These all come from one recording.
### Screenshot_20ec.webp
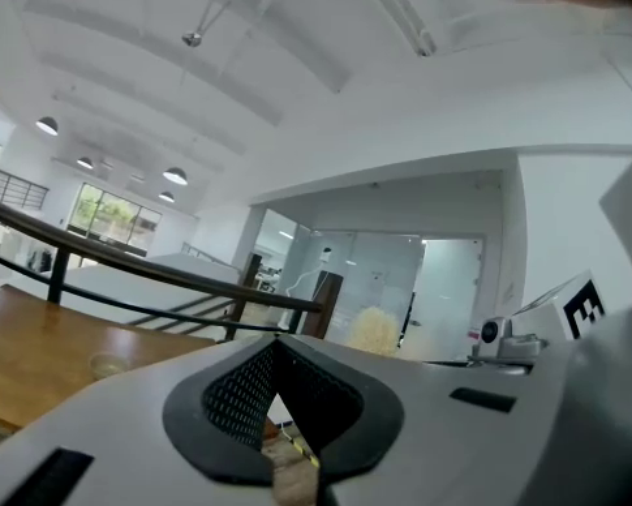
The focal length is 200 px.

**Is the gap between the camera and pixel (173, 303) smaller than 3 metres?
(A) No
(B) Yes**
(B) Yes

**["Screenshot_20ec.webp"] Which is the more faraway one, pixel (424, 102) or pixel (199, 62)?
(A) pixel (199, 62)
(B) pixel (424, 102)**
(A) pixel (199, 62)

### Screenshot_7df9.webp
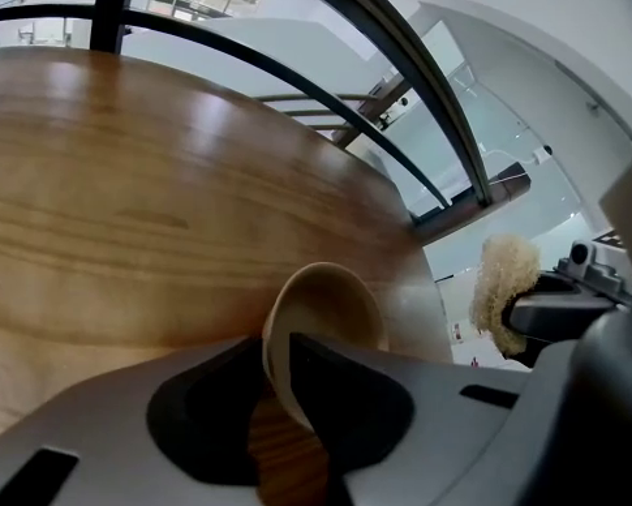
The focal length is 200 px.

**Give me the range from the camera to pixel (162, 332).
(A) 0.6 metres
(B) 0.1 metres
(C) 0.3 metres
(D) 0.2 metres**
(B) 0.1 metres

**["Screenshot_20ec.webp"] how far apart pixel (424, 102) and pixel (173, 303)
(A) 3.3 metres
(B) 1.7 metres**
(A) 3.3 metres

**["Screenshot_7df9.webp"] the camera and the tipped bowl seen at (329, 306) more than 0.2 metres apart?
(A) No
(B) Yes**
(A) No

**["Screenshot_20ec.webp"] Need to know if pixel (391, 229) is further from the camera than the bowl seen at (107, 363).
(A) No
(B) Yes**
(B) Yes

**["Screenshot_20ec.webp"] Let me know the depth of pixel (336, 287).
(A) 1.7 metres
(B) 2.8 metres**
(A) 1.7 metres

